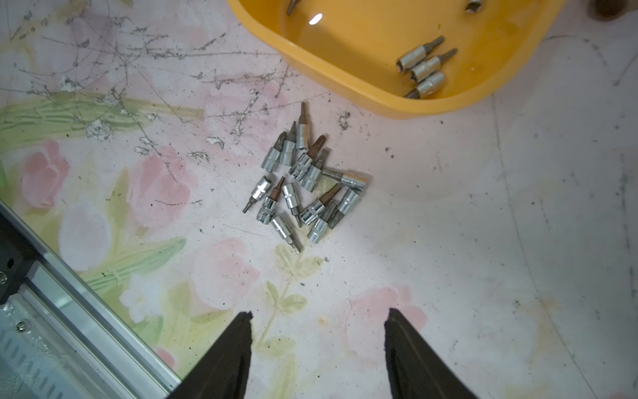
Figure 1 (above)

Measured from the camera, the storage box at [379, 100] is 4.2in away.
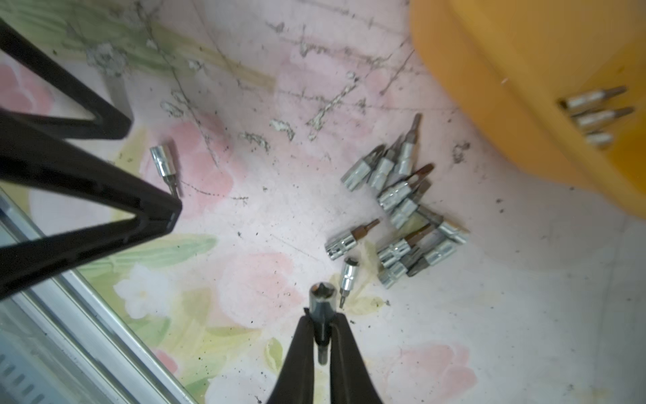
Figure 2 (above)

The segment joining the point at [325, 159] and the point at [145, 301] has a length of 6.7in.
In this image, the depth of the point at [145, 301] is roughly 6.8in.
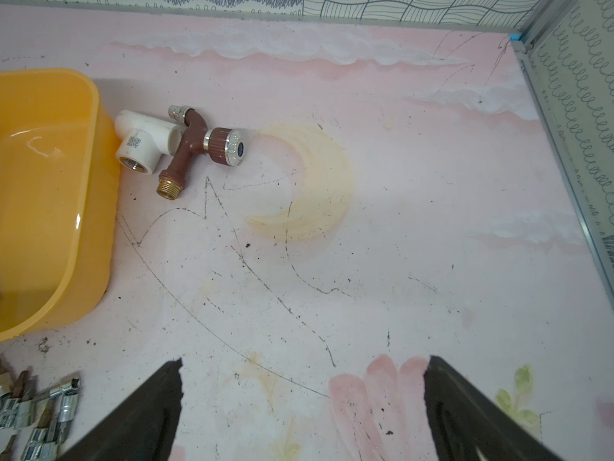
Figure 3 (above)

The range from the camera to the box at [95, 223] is 8.9in.
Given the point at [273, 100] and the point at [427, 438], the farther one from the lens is the point at [273, 100].
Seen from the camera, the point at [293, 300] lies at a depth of 10.4in.
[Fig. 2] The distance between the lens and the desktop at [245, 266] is 6.4in.
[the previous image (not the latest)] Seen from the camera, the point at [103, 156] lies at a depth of 6.1in.
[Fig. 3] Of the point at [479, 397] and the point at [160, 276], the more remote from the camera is the point at [160, 276].
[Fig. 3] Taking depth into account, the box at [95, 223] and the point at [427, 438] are 13.5in apart.
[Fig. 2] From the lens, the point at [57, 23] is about 5.6in away.
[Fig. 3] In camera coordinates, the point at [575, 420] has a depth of 9.8in.
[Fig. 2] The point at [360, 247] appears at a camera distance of 6.0in.
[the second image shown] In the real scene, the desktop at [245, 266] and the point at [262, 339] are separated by 2.2in, point to point.
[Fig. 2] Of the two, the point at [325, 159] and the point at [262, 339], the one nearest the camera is the point at [325, 159].
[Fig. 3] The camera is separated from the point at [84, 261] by 8.2in.
